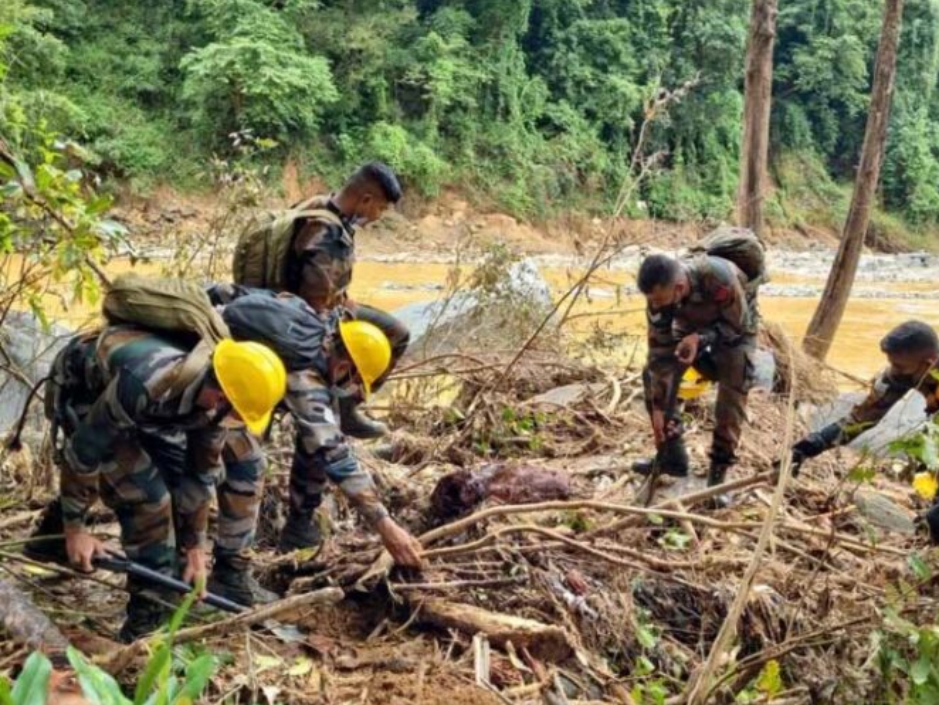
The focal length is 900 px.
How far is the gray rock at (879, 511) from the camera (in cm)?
445.7
